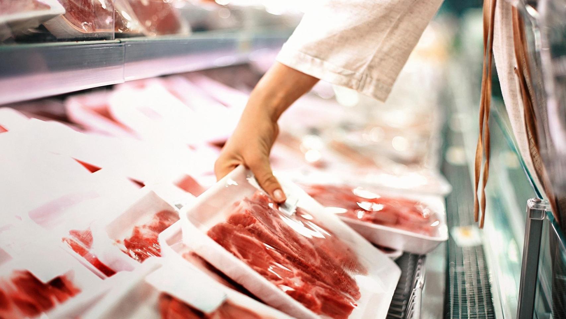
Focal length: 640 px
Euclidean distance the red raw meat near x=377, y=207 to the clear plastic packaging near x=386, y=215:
3 cm
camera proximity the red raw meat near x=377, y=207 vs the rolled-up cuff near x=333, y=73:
the rolled-up cuff
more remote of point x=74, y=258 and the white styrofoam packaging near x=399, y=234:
the white styrofoam packaging near x=399, y=234
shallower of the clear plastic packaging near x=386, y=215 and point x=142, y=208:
point x=142, y=208
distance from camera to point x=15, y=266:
55 cm
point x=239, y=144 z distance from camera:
74 cm
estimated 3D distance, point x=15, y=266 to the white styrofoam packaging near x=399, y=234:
44 cm
